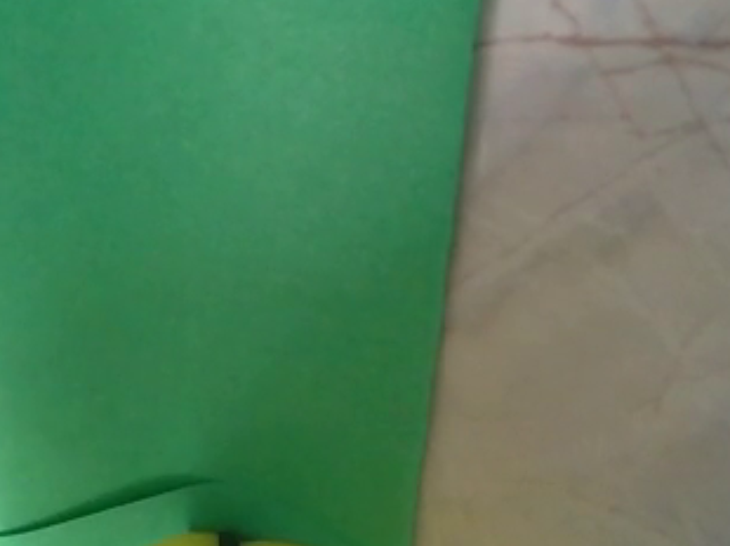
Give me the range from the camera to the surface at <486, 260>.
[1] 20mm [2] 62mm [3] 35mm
2
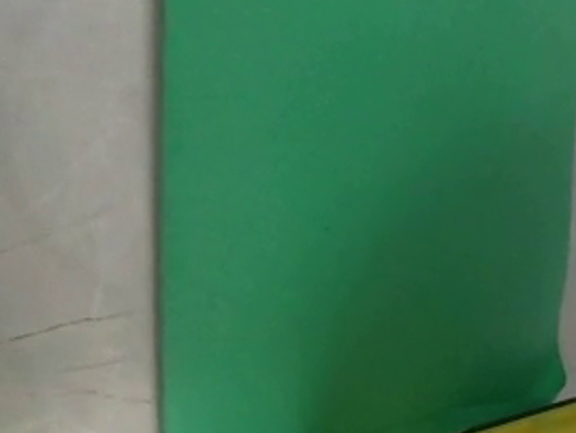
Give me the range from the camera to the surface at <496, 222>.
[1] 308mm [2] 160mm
2
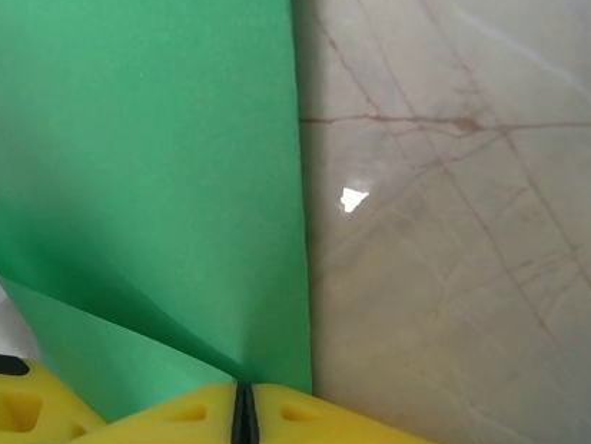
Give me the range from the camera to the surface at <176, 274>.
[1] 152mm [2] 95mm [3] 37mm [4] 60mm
2
